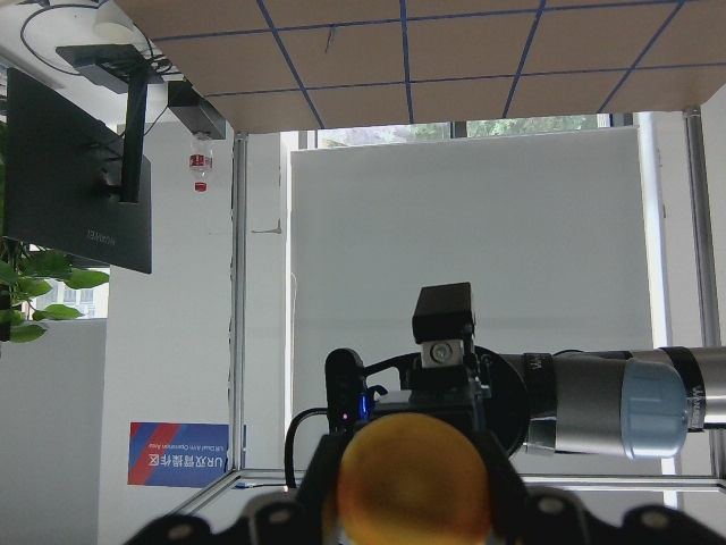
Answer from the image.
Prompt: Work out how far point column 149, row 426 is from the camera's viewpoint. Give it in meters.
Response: 2.489 m, roughly.

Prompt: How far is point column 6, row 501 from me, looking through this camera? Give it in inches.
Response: It's 102.4 in away.

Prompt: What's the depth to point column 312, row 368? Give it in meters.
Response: 2.526 m from the camera.

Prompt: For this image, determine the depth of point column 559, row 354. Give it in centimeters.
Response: Depth: 45.2 cm.

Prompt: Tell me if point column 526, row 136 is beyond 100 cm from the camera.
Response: Yep

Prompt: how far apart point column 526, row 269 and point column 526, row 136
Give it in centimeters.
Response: It's about 63.6 cm.

